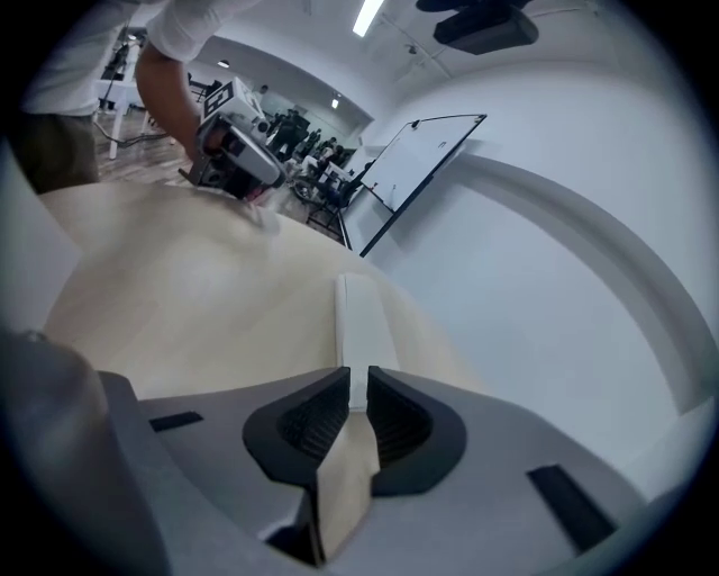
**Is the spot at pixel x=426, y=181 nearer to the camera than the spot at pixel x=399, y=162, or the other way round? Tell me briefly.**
That's the spot at pixel x=426, y=181.

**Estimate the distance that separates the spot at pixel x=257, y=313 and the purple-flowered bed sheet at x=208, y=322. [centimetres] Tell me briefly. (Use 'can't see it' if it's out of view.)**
can't see it

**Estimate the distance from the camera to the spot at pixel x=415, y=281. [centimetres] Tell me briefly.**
109.9cm from the camera.

